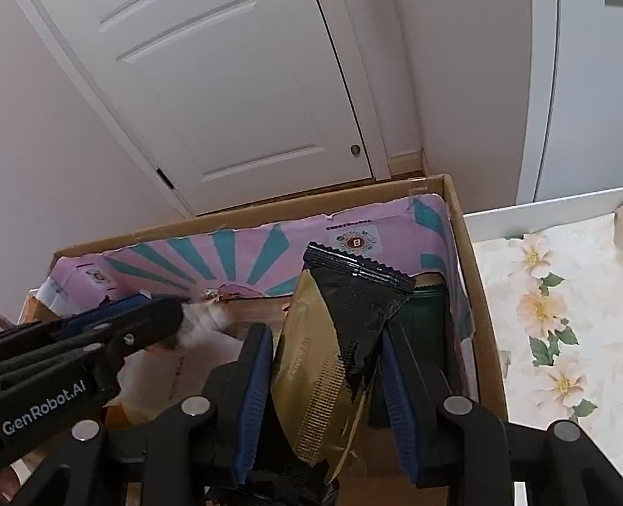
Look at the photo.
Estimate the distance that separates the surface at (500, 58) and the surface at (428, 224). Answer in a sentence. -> The vector from the surface at (500, 58) to the surface at (428, 224) has a length of 14.6 cm.
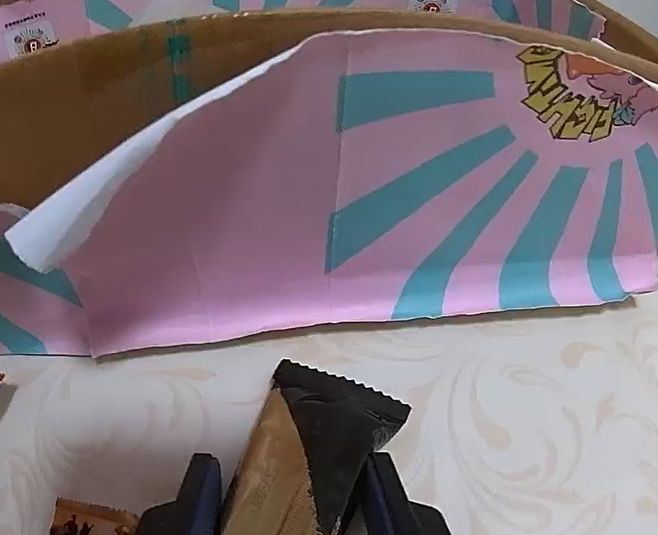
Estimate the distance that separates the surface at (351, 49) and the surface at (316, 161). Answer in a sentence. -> The vector from the surface at (351, 49) to the surface at (316, 161) has a length of 3.0 cm.
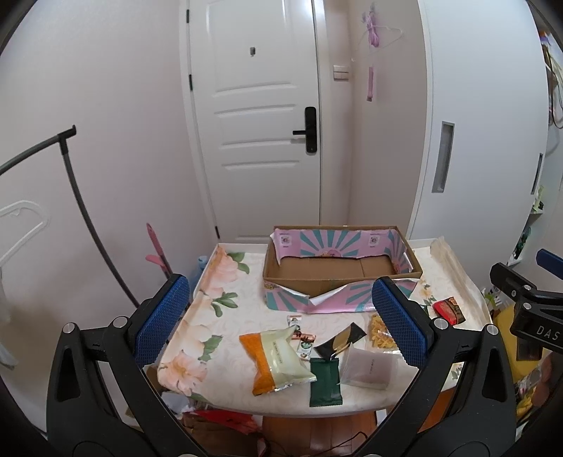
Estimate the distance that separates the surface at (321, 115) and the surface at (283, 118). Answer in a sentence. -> The vector from the surface at (321, 115) to the surface at (283, 118) has a length of 21.4 cm.
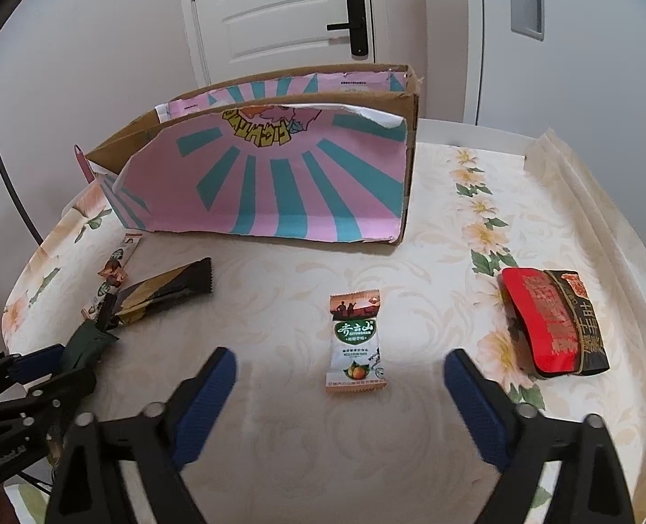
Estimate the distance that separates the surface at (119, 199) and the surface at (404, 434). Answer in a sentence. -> The vector from the surface at (119, 199) to the surface at (404, 434) has a length of 31.5 cm.
